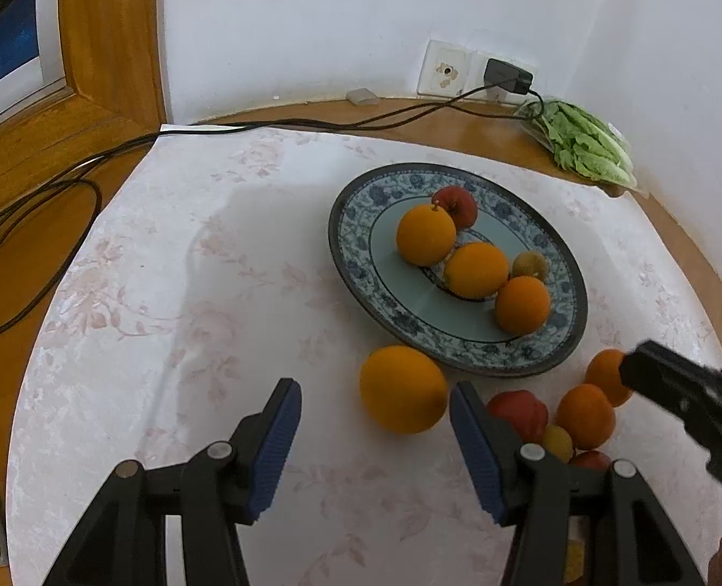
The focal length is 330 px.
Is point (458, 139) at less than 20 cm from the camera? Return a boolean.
false
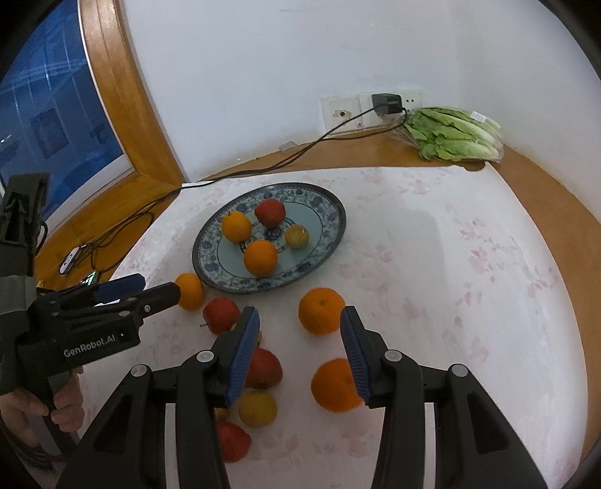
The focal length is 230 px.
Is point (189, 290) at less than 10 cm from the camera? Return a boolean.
false
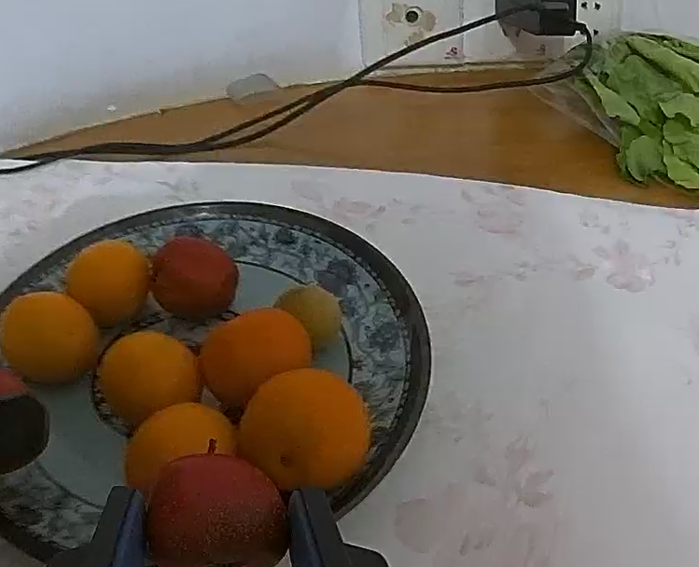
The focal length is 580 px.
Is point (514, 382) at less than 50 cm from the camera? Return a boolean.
true
